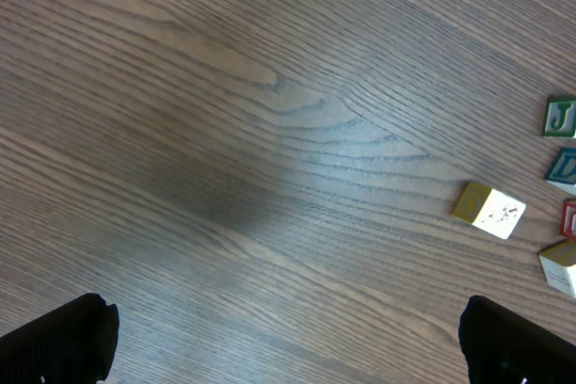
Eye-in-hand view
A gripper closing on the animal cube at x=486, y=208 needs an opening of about 29 mm.
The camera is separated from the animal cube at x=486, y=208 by 251 mm.
